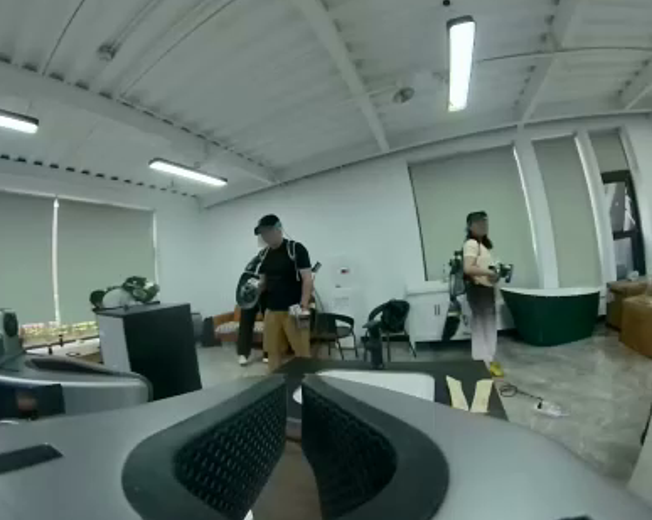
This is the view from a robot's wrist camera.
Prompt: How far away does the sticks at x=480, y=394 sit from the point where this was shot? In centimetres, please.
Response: Somewhere near 61.9 centimetres.

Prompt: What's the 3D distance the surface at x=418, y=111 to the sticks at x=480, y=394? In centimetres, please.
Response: The distance is about 315.8 centimetres.

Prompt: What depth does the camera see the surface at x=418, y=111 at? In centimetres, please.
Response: Somewhere near 279.6 centimetres.

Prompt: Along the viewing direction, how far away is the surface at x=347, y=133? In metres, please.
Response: Close to 3.179 metres.

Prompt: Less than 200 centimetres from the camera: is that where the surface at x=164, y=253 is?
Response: No

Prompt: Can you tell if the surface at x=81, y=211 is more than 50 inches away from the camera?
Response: Yes

